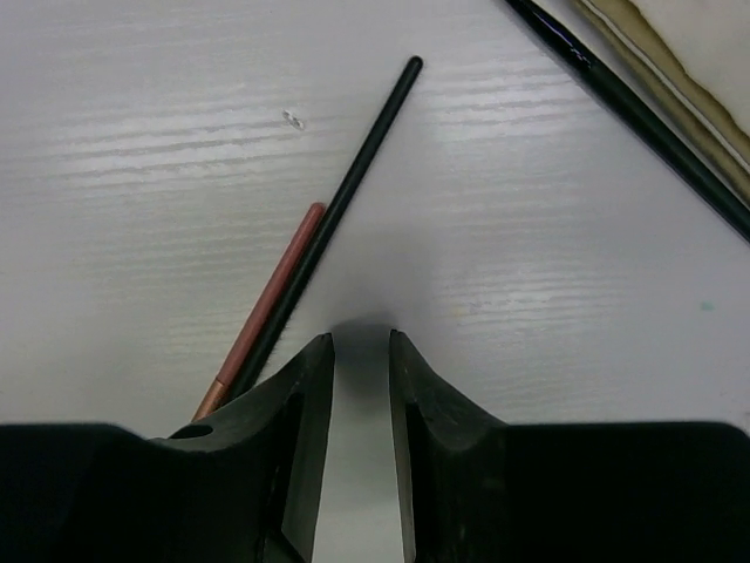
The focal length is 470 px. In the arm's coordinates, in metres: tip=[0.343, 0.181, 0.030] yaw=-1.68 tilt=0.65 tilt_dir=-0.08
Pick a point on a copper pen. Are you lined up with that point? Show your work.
Copper pen: pixel (267, 307)
Where the gripper would land if lowered straight down: (361, 341)
Error right in the picture ≈ -0.030 m
Error up in the picture ≈ 0.013 m
Picture right, in the arm's axes = (cos(yaw), sin(yaw)) = (cos(-1.68), sin(-1.68)) = (-0.109, -0.994)
Picture up, in the arm's axes = (-sin(yaw), cos(yaw)) = (0.994, -0.109)
Move = error right × picture right + error up × picture up = -0.030 × (-0.109, -0.994) + 0.013 × (0.994, -0.109) = (0.016, 0.028) m
Goal = tip + move = (0.343, 0.181) + (0.016, 0.028) = (0.359, 0.209) m
Length of the move = √(0.016² + 0.028²) = 0.032 m
Lined up (within 0.02 m)? 0.032 ≥ 0.02, so no
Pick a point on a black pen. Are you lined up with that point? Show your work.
Black pen: pixel (347, 198)
Where the gripper would land if lowered straight down: (361, 341)
Error right in the picture ≈ -0.003 m
Error up in the picture ≈ 0.047 m
Picture right, in the arm's axes = (cos(yaw), sin(yaw)) = (cos(-1.68), sin(-1.68)) = (-0.109, -0.994)
Picture up, in the arm's axes = (-sin(yaw), cos(yaw)) = (0.994, -0.109)
Move = error right × picture right + error up × picture up = -0.003 × (-0.109, -0.994) + 0.047 × (0.994, -0.109) = (0.047, -0.002) m
Goal = tip + move = (0.343, 0.181) + (0.047, -0.002) = (0.390, 0.179) m
Length of the move = √(0.047² + (-0.002)²) = 0.047 m
Lined up (within 0.02 m)? 0.047 ≥ 0.02, so no
